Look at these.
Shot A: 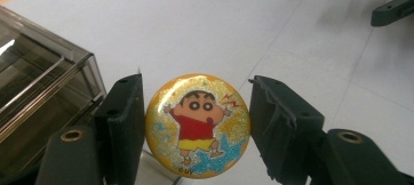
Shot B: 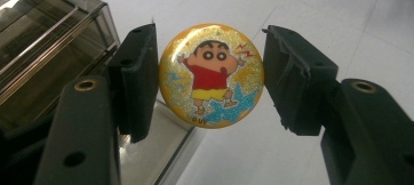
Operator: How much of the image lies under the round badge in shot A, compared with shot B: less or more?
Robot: less
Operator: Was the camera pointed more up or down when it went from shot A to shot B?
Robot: down
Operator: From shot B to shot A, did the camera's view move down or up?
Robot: up
